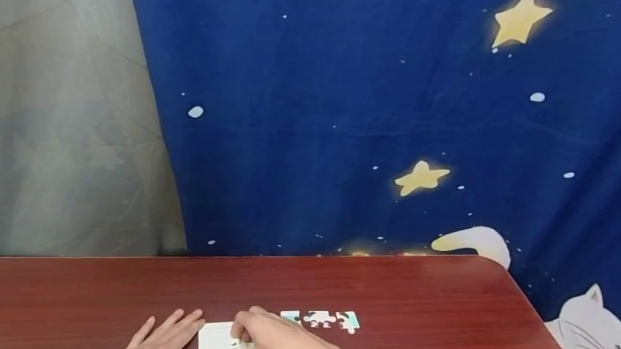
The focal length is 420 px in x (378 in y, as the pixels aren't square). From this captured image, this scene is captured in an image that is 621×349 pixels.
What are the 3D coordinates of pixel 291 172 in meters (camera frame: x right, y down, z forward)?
(-0.029, -0.002, 0.593)

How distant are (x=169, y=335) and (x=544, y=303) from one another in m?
0.601

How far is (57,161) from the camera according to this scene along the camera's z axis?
1.726 ft

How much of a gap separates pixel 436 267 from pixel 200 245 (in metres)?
0.420

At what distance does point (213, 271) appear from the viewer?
0.681 metres

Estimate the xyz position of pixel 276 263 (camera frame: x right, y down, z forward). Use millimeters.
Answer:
(-61, 174, 723)

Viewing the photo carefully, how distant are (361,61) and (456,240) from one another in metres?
0.462

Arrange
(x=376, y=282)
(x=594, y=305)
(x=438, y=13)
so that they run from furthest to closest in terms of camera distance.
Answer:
(x=376, y=282), (x=594, y=305), (x=438, y=13)

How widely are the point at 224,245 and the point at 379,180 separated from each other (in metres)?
0.282

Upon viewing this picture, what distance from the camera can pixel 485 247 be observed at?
0.821m

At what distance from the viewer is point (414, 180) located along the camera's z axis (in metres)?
0.643

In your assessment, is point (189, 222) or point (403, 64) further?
point (189, 222)

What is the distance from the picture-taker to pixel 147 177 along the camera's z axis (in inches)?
22.16

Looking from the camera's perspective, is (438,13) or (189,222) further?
(189,222)

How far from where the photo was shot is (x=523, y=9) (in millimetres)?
498

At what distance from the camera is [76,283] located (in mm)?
607

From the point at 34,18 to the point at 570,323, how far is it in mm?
826

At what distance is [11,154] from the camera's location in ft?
1.688

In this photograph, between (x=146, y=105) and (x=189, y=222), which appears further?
(x=189, y=222)

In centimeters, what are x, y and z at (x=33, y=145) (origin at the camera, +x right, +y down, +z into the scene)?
(-36.9, -4.3, 51.5)

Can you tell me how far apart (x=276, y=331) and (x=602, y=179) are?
1.623 ft

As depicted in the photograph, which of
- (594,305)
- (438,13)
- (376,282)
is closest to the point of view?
(438,13)

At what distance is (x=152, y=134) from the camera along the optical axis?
52.2 centimetres
